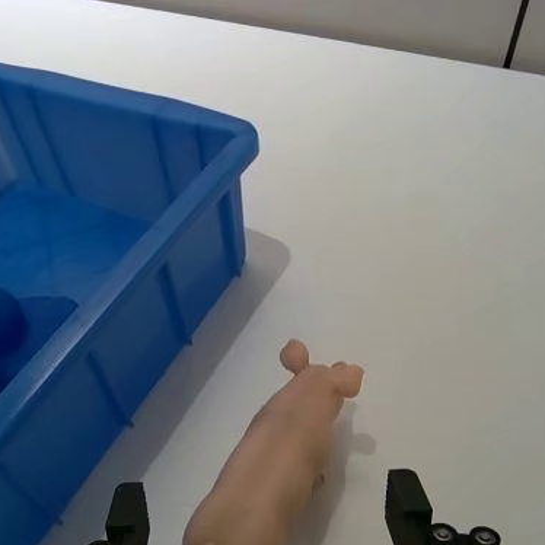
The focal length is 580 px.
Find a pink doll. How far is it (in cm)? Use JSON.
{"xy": [267, 462], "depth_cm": 17.4}
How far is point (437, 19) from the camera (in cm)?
39.6
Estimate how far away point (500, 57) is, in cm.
39.5
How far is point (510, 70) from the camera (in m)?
0.39
